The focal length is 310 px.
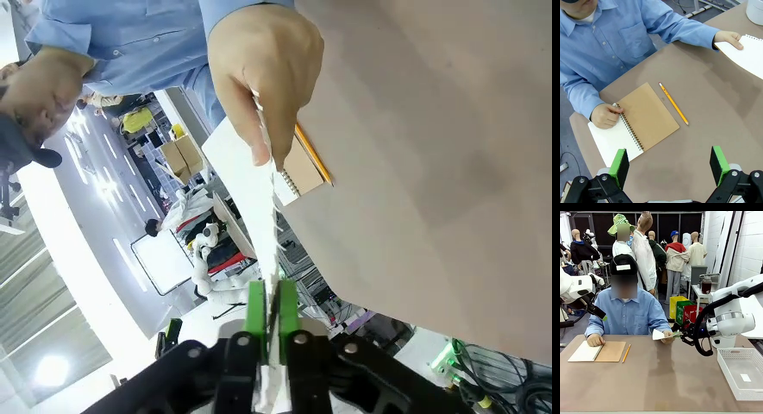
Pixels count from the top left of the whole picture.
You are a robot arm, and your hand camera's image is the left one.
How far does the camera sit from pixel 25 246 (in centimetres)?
331.1

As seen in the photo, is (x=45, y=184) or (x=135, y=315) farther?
(x=135, y=315)

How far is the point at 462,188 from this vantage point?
0.797 ft

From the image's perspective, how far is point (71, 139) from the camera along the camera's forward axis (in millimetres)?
4278

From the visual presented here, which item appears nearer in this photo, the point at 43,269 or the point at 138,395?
the point at 138,395

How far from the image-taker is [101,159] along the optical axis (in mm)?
4735

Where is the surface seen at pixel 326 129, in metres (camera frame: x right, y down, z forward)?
(0.066, -0.111, 0.392)

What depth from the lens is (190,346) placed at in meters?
0.093

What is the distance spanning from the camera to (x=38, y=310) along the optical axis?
130.70 inches

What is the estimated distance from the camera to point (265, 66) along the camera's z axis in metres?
0.172

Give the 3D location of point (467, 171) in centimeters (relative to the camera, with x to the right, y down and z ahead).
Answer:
(16.0, -3.6, 22.7)

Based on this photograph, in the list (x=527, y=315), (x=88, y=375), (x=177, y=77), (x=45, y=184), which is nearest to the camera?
(x=527, y=315)

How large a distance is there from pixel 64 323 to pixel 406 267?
4.576m

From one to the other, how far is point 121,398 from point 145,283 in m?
5.219

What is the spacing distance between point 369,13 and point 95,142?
5.624 metres

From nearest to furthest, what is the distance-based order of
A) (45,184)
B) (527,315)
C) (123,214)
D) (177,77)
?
(527,315) → (177,77) → (45,184) → (123,214)

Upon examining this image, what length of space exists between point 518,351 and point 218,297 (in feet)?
8.711

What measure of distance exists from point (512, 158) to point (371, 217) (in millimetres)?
254

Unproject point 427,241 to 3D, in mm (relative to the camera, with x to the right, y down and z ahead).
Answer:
(175, 31, 333)

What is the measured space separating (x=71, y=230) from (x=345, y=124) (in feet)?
14.399

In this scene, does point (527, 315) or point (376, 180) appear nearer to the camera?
point (527, 315)

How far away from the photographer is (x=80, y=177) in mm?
4236

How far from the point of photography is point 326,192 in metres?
0.506
